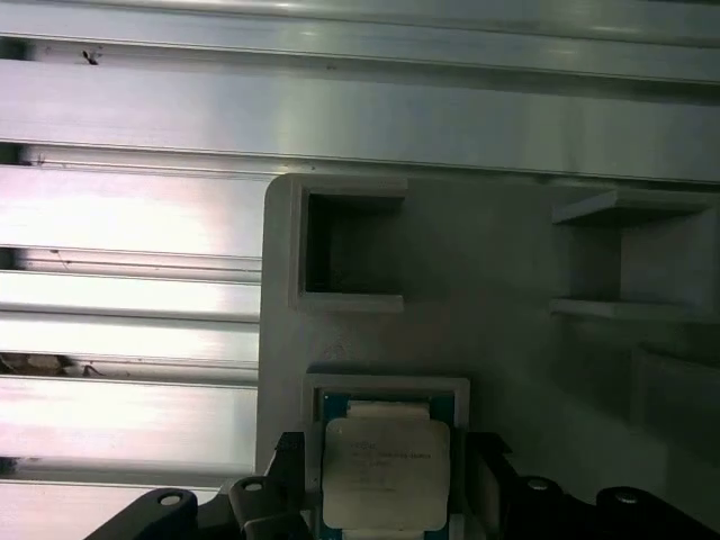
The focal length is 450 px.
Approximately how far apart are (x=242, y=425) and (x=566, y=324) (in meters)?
0.13

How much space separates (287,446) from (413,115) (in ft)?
0.41

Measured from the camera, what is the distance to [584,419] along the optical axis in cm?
16.8

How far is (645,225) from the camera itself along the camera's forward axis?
0.500ft

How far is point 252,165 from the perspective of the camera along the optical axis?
17.1 cm

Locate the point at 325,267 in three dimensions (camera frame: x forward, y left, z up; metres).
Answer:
(0.160, 0.012, 0.003)

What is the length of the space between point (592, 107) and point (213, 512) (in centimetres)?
18.8

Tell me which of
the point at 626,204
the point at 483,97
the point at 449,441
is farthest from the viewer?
the point at 483,97

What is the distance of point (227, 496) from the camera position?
0.10 m

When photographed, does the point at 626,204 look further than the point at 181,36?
No

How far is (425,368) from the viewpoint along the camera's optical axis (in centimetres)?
16.5

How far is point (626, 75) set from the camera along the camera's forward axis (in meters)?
0.17

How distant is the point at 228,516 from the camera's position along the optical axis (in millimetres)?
97

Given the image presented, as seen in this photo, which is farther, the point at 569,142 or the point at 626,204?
the point at 569,142

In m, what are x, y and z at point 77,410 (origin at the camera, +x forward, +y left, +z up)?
(0.169, 0.108, -0.051)

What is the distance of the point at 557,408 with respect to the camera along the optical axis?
0.17m

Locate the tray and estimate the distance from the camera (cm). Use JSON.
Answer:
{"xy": [506, 259], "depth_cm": 16.6}
